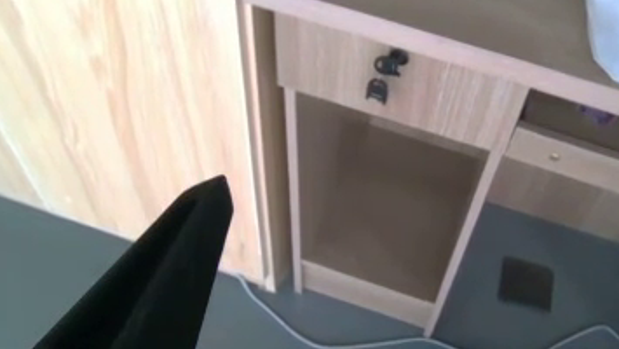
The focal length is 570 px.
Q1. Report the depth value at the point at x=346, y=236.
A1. 109.7 cm

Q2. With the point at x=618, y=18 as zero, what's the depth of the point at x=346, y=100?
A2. 17.7 cm

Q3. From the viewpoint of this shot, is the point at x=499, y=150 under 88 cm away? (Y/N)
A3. Y

